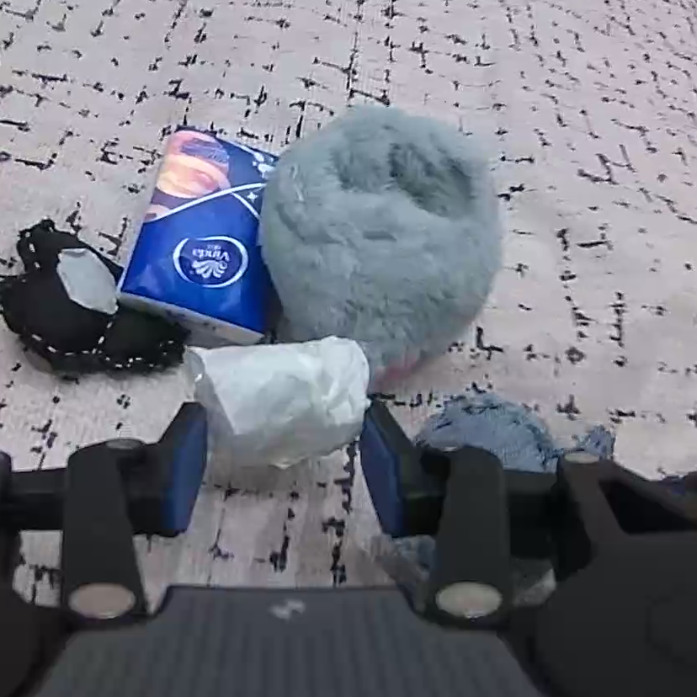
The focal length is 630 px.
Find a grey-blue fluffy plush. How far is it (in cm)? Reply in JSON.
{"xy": [380, 218], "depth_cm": 18.6}
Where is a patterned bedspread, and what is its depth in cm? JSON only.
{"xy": [680, 297], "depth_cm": 22.5}
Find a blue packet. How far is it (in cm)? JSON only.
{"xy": [194, 267], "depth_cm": 21.1}
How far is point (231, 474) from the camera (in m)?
0.19
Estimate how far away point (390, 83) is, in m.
0.31
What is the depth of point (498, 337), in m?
0.22
